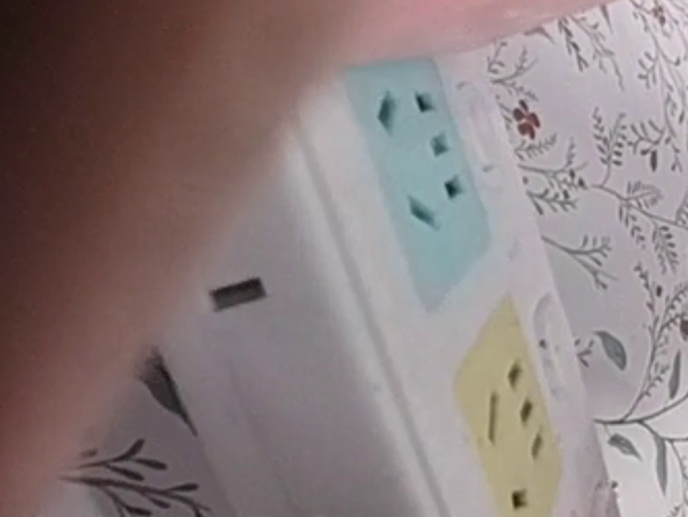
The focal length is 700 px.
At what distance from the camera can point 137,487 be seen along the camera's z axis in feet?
0.434

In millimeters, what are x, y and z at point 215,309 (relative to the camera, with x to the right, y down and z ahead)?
(-14, 5, 74)

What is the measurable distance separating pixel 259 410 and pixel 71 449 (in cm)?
6.8

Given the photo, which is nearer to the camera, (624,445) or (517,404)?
(517,404)

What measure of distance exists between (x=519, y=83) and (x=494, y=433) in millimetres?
170

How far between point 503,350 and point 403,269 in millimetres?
30

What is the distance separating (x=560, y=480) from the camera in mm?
111

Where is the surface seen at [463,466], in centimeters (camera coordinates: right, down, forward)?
(1.4, 2.5, 8.1)

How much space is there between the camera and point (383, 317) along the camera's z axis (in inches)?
2.90

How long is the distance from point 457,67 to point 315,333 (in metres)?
0.060

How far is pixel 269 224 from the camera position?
71 mm

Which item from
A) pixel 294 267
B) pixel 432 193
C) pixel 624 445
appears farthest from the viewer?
pixel 624 445

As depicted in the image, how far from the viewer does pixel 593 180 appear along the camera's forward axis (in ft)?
0.849

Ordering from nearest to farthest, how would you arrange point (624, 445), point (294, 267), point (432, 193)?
1. point (294, 267)
2. point (432, 193)
3. point (624, 445)

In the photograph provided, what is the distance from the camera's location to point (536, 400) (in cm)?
10.9

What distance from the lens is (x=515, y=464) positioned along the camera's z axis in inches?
3.76

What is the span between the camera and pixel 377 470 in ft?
0.244

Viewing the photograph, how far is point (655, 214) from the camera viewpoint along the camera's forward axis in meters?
0.293

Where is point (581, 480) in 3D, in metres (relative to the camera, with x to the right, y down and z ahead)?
(0.044, 0.042, 0.122)

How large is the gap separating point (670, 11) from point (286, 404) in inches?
14.12

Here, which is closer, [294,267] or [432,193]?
[294,267]
